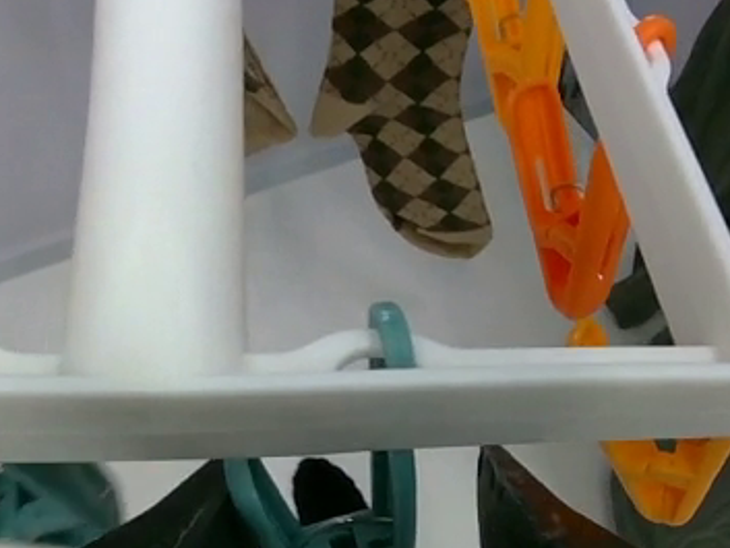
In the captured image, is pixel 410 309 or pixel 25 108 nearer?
pixel 25 108

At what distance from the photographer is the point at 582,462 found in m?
0.579

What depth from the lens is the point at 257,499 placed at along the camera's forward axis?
117 mm

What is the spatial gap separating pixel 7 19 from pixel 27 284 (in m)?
0.216

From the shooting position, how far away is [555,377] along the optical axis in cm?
9.6

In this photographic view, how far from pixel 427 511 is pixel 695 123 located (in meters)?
0.356

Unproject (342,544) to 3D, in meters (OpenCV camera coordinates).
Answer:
(-0.003, 0.040, 0.116)

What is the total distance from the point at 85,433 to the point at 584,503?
52.6 centimetres

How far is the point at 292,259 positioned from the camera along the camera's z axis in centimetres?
68.7

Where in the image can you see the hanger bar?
(307, 389)

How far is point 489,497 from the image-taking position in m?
0.132

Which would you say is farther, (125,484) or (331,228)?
(331,228)

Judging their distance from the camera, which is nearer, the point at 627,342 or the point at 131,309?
the point at 131,309

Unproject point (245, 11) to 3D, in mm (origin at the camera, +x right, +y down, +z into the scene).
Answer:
(-90, -196, 628)

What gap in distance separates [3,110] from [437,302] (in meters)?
0.356

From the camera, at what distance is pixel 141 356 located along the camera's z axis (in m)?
0.093

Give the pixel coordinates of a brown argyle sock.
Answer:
(408, 69)

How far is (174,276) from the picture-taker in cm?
10.0

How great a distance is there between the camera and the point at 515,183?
74.7 cm
